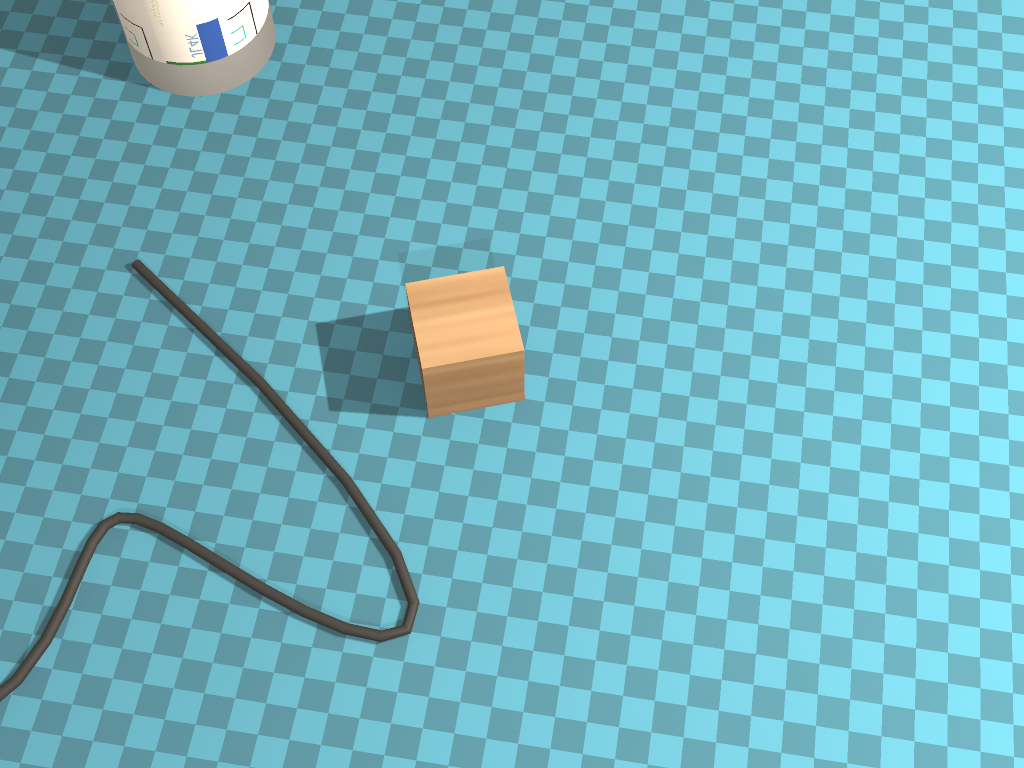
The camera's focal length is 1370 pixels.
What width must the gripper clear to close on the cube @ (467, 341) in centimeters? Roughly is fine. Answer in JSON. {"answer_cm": 3}
